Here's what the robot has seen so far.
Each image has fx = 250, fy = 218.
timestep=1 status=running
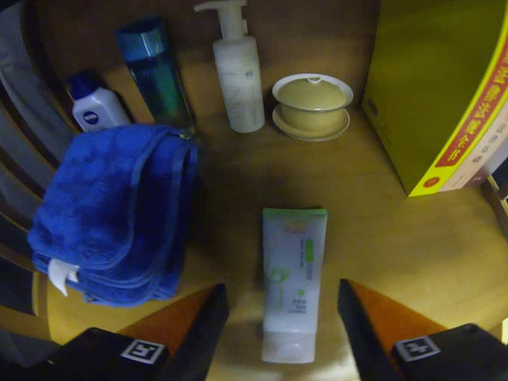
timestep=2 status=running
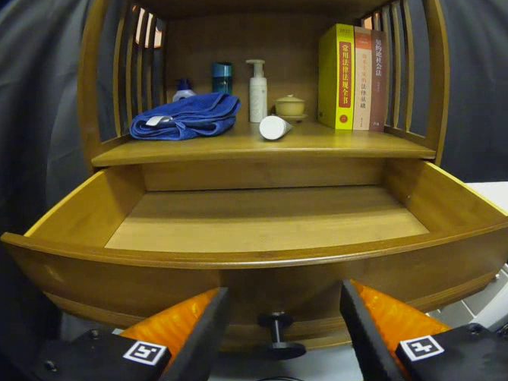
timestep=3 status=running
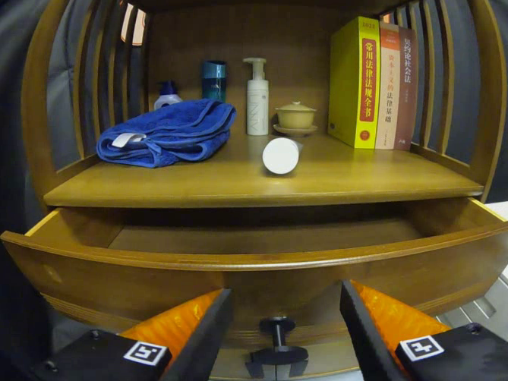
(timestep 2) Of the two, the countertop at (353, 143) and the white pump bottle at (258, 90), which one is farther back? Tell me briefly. The white pump bottle is further away.
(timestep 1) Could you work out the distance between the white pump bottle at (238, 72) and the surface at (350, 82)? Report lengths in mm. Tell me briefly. 160 millimeters or so.
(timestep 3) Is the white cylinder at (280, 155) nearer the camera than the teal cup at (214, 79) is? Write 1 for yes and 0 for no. 1
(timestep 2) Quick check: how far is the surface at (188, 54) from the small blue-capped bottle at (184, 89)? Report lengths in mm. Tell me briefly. That's roughly 130 millimeters.
